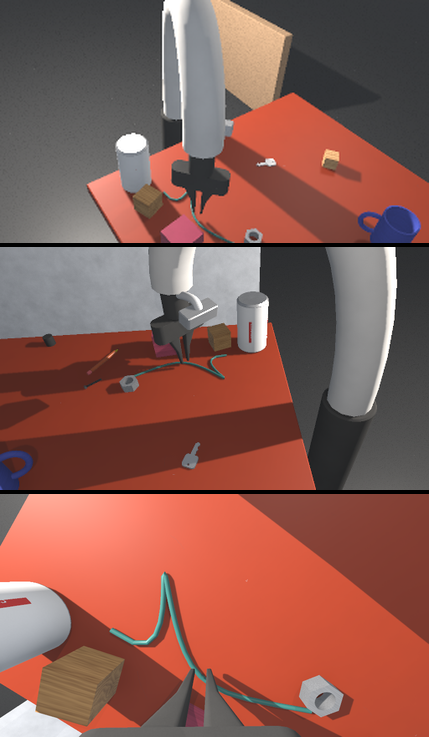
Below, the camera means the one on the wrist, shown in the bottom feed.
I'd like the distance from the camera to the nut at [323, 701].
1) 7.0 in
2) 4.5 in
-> 1
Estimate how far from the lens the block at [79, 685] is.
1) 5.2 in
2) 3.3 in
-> 1
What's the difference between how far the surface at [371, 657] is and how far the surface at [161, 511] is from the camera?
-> 1.2 in
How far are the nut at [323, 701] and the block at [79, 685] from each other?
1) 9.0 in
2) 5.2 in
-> 1
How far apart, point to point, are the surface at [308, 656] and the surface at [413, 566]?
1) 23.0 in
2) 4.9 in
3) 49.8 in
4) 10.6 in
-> 2
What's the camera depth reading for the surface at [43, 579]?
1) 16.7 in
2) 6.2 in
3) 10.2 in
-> 2
